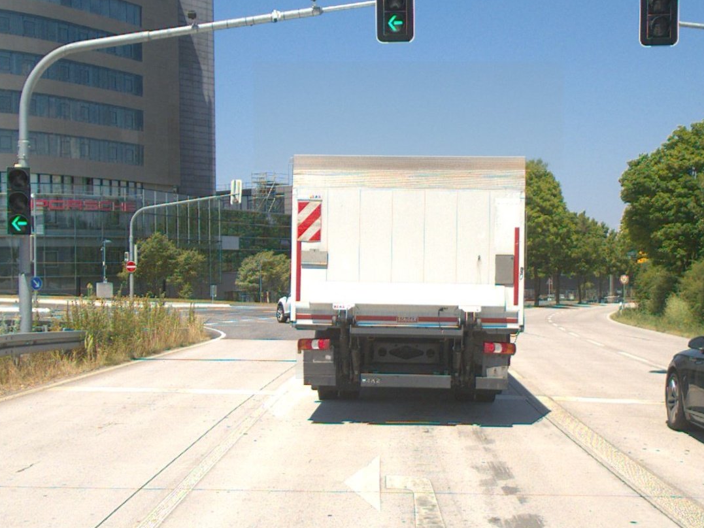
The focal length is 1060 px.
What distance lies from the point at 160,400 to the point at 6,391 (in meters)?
2.43

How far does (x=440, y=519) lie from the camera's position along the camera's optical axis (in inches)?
274

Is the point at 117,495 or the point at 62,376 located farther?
the point at 62,376

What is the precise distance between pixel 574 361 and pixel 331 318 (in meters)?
12.5

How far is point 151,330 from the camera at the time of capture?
22.8m

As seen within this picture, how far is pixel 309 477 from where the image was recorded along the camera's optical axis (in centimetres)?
845

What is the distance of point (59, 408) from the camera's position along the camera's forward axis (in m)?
12.8

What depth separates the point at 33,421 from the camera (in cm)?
1174

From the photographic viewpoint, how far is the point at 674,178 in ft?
211

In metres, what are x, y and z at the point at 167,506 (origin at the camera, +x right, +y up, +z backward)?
(-1.34, -1.68, -7.67)

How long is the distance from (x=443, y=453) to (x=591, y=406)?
458cm

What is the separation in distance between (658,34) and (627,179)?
4910 centimetres

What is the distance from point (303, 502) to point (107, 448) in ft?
9.65

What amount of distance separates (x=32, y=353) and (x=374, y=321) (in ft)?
25.2

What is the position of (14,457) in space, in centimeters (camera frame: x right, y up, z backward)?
(-295, -161, -927)

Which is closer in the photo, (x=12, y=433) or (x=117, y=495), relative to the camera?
(x=117, y=495)

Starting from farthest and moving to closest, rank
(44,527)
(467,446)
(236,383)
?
(236,383)
(467,446)
(44,527)

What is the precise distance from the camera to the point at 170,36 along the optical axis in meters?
18.4

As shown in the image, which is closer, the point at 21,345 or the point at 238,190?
the point at 21,345

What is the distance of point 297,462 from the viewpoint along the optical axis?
9.18 metres

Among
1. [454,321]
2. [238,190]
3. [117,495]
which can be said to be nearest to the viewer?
[117,495]

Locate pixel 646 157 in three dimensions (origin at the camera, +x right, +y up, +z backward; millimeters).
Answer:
(18513, 6400, -66089)

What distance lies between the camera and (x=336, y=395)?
13.8 meters
